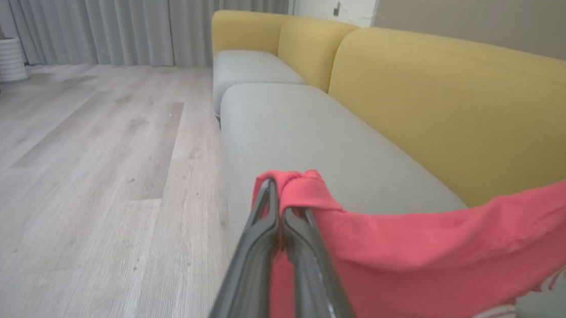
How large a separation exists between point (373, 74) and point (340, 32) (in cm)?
48.4

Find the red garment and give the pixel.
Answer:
[410,255]

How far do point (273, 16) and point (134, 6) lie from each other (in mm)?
1682

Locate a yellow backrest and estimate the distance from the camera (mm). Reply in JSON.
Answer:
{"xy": [461, 99], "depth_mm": 678}

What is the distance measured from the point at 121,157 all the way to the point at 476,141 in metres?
1.487

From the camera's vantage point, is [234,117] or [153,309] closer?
[153,309]

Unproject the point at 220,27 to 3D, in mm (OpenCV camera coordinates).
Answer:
(-600, -1258, 2352)

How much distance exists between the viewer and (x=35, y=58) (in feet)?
8.862

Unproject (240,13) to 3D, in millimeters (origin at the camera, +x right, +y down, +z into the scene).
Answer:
(-405, -1398, 2371)

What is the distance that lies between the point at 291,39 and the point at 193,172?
4.678 feet

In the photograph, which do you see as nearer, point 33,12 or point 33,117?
point 33,117

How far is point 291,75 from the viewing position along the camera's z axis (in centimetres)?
164.8

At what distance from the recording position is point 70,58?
2815 mm

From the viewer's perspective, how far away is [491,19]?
2.885 ft

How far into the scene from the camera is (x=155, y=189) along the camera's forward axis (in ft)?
3.521

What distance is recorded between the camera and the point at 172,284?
2.353 feet

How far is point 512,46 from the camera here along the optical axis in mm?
815

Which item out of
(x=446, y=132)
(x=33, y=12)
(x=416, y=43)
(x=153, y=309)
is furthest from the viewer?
(x=33, y=12)

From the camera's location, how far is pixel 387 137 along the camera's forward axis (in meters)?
0.969
